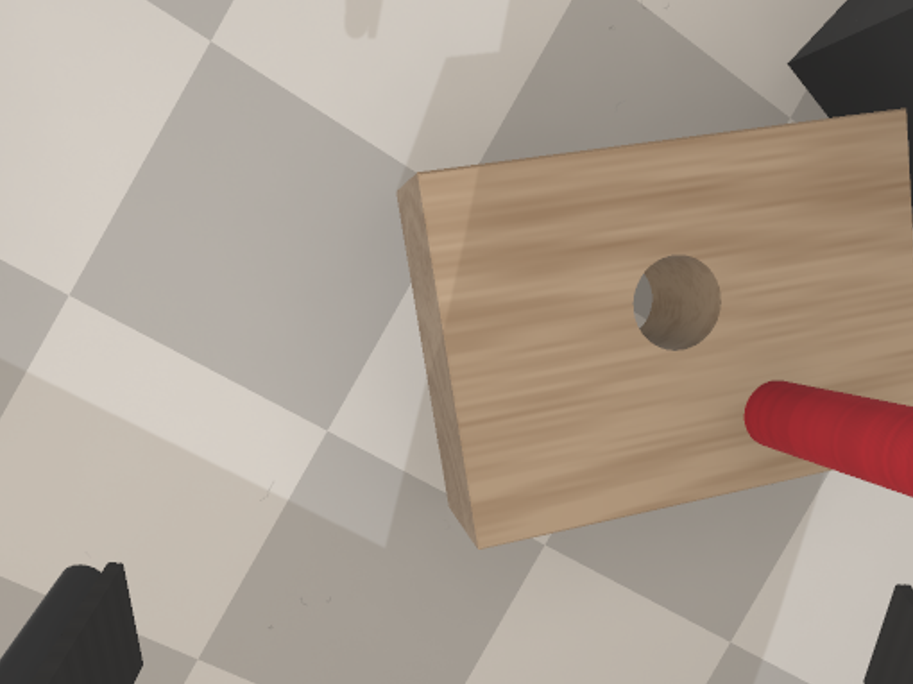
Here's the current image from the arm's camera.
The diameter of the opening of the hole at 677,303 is 0.7 inches.
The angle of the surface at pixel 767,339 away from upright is 90 deg.
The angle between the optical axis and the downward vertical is 11 deg.
